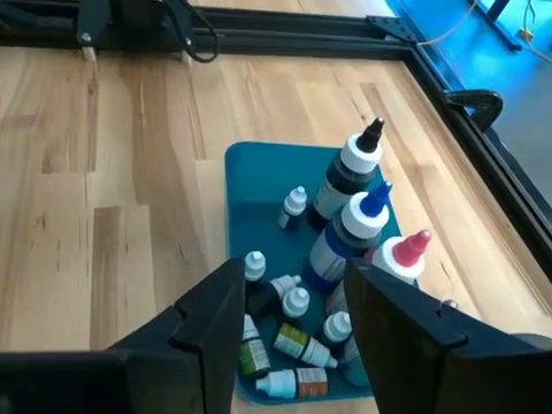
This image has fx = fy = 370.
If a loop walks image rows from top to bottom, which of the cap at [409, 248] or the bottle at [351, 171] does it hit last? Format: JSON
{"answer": "the cap"}
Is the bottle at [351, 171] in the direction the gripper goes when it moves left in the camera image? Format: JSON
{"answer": "no"}
